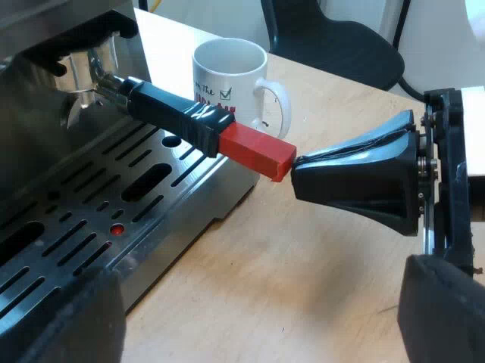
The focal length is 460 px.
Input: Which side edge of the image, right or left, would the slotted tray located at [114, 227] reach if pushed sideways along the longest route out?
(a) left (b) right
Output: b
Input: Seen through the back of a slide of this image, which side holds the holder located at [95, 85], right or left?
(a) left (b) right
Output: b
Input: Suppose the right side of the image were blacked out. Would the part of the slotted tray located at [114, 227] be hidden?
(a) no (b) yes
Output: a
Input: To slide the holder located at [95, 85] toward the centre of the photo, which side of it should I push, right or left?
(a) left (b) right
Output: a
